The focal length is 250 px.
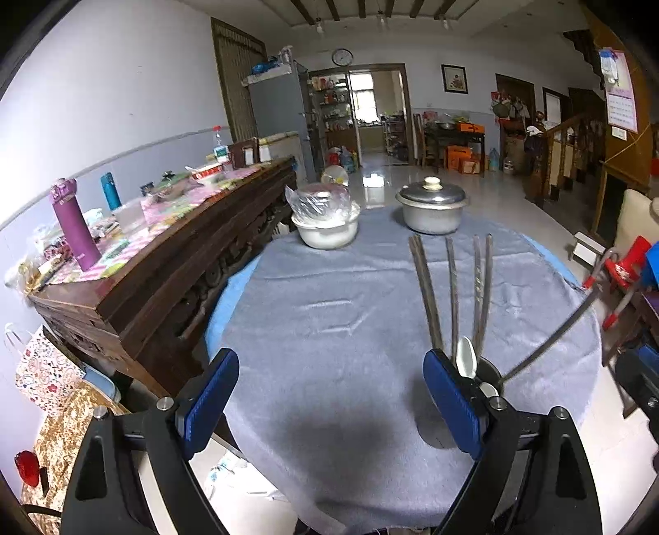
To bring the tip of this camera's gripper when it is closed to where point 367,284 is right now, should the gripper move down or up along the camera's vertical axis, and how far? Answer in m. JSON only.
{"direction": "up", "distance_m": 0.032}

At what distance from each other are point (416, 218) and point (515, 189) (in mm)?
3448

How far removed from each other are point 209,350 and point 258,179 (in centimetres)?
52.4

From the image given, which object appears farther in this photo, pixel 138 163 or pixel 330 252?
pixel 138 163

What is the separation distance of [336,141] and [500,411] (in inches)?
189.73

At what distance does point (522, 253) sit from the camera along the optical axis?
0.519 metres

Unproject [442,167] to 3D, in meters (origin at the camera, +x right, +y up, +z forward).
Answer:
(1.964, 1.999, 3.750)

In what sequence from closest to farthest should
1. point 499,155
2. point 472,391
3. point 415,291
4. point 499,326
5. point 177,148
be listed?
point 472,391 < point 499,326 < point 415,291 < point 177,148 < point 499,155

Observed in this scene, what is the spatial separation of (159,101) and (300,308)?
1873 mm

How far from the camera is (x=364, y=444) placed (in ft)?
0.855

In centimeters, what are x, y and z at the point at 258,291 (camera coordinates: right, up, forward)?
(-15.5, -2.0, 54.5)

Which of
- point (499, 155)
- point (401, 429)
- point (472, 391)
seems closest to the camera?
point (472, 391)

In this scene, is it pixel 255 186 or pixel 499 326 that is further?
pixel 255 186

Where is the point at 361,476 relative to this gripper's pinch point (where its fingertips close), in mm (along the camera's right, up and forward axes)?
(38, -188, 95)

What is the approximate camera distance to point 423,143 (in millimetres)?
3670

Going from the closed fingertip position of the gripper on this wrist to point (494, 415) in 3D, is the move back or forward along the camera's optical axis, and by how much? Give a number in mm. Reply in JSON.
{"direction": "back", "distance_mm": 68}

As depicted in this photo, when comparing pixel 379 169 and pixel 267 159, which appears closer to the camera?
pixel 267 159

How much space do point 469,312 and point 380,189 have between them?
9.892 feet

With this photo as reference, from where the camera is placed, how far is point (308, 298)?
0.505 metres

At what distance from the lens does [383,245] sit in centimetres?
63.6

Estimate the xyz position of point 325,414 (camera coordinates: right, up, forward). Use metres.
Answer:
(-0.004, -0.174, 0.303)

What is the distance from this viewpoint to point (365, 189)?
3.193 m

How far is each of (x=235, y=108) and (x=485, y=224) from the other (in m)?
2.699

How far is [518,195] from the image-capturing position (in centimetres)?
252.2

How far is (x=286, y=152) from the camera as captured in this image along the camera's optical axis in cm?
199.5

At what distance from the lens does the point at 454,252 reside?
1.852 feet

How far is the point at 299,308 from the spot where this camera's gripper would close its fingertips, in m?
0.357
